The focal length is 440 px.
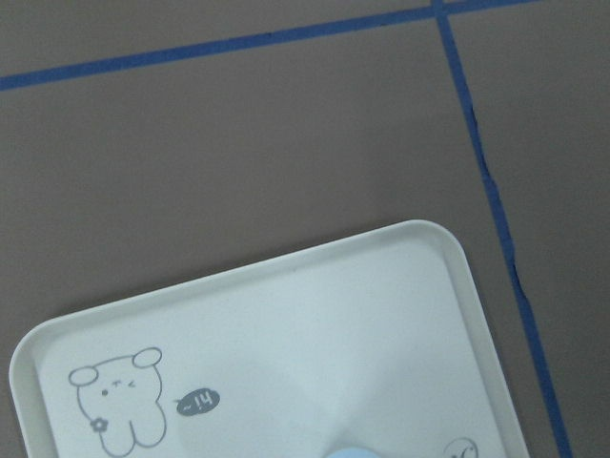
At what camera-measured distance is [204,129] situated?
0.304 m

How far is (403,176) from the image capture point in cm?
31.2

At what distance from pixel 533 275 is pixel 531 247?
0.77 inches

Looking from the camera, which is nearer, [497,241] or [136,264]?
[136,264]

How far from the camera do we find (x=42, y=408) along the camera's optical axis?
27.7 cm

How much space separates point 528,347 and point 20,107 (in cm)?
38.3

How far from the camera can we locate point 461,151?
31.7cm

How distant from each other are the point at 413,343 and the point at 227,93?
21.4cm

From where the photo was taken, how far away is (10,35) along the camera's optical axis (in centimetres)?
29.8

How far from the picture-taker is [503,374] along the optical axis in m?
0.305

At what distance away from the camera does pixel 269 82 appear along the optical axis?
0.311 meters

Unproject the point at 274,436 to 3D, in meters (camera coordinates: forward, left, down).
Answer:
(0.288, 0.020, 0.133)

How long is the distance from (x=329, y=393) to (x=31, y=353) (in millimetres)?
191

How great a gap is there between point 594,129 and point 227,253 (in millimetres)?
282

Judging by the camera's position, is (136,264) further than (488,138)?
No

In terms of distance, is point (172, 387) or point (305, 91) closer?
point (172, 387)

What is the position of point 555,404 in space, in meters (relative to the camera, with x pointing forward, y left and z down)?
(0.306, -0.173, 0.120)

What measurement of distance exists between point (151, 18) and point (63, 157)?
4.46 inches

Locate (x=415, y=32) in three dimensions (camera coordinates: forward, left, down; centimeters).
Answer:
(32.2, -8.0, -14.4)

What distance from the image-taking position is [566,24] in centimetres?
33.1

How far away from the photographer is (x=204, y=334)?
11.44 inches
